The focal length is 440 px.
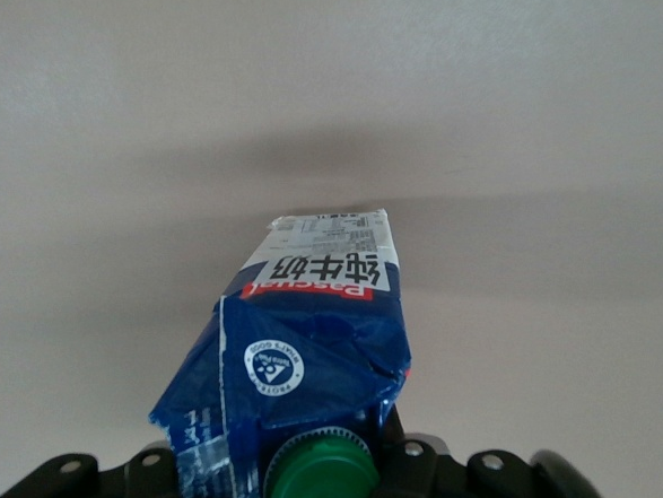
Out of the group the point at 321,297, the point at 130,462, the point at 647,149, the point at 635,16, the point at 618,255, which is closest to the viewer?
the point at 130,462

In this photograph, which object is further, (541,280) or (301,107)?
(541,280)

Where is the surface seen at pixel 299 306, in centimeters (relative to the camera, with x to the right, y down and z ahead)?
(-1.0, 1.9, 14.3)

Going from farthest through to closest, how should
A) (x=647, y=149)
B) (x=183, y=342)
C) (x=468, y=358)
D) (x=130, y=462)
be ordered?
(x=183, y=342), (x=468, y=358), (x=647, y=149), (x=130, y=462)

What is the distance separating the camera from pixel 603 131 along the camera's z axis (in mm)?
301

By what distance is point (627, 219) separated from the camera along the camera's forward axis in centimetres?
32.0

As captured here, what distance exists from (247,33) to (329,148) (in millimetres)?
97

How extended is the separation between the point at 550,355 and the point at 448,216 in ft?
0.500

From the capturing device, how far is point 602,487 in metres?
0.407

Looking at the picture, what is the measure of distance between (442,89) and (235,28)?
15.1 centimetres

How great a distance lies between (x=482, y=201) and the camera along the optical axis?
327mm

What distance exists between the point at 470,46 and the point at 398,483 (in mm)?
283

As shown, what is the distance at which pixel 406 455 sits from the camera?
0.112 m

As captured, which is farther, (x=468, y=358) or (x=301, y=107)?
(x=468, y=358)

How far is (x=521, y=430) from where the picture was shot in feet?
1.293

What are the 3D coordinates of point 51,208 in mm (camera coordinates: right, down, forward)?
(-237, -34, 369)

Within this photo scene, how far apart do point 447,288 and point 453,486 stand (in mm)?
258

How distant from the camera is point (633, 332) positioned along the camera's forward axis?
1.148 ft

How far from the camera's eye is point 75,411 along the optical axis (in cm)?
44.5

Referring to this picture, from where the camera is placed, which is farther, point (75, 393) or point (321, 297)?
point (75, 393)

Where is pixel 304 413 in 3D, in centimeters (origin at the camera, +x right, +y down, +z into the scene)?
(-0.7, 4.3, 11.5)

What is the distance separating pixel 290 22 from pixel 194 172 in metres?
0.132

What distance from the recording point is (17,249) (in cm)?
38.6
